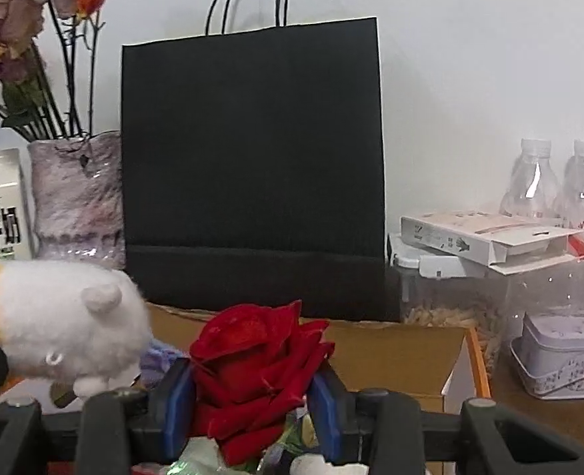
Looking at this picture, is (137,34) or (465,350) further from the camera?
(137,34)

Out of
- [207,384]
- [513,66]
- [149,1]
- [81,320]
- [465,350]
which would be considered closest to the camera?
[207,384]

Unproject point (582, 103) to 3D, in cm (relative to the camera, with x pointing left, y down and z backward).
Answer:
(-31.5, -14.5, -45.5)

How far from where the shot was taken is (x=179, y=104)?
438 millimetres

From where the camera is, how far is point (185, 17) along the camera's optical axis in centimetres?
52.3

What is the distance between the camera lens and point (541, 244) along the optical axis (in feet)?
1.18

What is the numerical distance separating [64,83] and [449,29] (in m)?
0.44

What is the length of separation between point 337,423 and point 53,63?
0.57 m

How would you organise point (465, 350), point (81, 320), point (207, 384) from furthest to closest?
point (465, 350) → point (81, 320) → point (207, 384)

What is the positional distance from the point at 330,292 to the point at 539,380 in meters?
0.21

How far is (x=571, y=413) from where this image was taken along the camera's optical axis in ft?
1.19

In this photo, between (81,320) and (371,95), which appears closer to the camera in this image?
(81,320)

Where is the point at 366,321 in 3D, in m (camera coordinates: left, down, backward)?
(-0.063, 0.070, -0.410)

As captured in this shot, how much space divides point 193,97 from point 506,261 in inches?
11.99

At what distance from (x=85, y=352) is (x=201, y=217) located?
0.921ft

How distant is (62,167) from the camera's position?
45.3 cm

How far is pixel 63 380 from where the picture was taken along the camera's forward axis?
181mm

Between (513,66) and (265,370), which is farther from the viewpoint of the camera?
(513,66)

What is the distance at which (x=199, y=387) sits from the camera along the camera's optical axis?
12.3 cm

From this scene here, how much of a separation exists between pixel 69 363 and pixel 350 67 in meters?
0.31

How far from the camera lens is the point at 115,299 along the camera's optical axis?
0.18 m

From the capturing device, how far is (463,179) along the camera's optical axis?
0.50 metres

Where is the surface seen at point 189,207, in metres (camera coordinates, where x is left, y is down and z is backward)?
(0.095, -0.028, -0.454)
